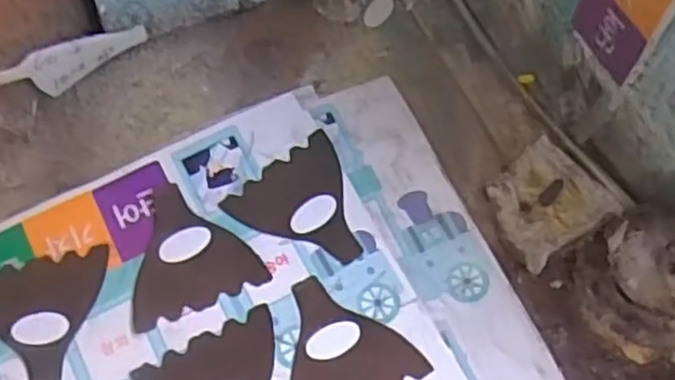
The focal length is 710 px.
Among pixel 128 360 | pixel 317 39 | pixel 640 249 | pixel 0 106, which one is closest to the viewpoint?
pixel 640 249

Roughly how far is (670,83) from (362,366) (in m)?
0.35

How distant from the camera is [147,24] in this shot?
77.1 centimetres

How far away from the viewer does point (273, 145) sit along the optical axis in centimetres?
70.7

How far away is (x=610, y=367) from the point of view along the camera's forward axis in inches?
23.95

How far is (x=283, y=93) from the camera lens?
2.421ft

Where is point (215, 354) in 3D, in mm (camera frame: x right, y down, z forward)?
(-107, 144, 624)

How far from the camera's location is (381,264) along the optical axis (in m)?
0.66

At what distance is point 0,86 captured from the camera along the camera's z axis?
2.271 ft

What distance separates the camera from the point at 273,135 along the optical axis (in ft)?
2.33

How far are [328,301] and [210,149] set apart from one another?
193 mm

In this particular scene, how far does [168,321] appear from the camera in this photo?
2.081 feet

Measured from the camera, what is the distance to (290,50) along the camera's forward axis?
30.13 inches

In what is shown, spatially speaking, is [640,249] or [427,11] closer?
[640,249]

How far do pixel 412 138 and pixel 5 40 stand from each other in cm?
40.6

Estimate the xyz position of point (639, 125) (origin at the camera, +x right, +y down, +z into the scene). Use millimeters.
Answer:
(268, -57, 632)

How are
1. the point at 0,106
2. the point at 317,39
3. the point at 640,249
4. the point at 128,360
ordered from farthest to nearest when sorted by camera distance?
1. the point at 317,39
2. the point at 0,106
3. the point at 128,360
4. the point at 640,249

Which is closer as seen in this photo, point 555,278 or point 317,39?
point 555,278

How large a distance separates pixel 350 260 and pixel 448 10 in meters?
0.31

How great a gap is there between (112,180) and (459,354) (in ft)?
1.20

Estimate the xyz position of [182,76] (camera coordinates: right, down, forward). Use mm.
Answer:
(-164, -120, 753)

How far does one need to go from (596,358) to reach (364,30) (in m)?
0.41

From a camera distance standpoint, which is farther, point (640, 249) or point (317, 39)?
point (317, 39)
